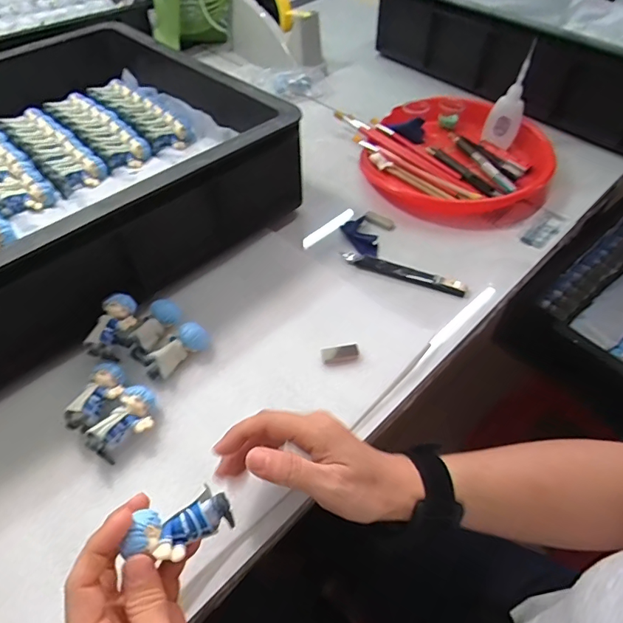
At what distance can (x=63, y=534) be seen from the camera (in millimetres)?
335

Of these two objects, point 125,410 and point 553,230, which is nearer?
point 125,410

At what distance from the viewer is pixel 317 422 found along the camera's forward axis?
0.988 ft

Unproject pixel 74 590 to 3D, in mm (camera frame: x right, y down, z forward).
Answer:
(-119, 140, 230)

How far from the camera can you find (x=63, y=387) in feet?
1.320

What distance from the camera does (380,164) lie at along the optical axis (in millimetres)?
609

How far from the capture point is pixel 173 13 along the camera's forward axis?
0.775 metres

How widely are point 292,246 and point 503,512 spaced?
34.3 cm

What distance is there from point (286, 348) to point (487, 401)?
0.461m

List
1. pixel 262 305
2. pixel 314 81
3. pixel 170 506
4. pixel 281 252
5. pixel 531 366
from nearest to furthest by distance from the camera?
pixel 170 506
pixel 262 305
pixel 281 252
pixel 531 366
pixel 314 81

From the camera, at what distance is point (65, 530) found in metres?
0.337

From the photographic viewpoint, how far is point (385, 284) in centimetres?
49.5

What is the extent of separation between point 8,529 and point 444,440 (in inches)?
26.25

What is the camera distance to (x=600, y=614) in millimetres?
238

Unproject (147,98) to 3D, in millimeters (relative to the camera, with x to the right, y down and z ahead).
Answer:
(-235, -305, 657)

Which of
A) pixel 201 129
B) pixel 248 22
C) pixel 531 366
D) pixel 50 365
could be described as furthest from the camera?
pixel 248 22

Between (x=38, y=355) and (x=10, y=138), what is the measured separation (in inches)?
13.76

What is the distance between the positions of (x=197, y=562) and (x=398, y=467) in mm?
158

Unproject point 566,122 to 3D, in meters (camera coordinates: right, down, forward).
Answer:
(0.361, -0.268, 0.650)

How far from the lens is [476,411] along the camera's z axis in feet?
2.557

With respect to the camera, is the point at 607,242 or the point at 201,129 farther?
the point at 607,242

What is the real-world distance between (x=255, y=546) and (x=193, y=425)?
11.0 centimetres

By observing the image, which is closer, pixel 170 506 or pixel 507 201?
pixel 170 506
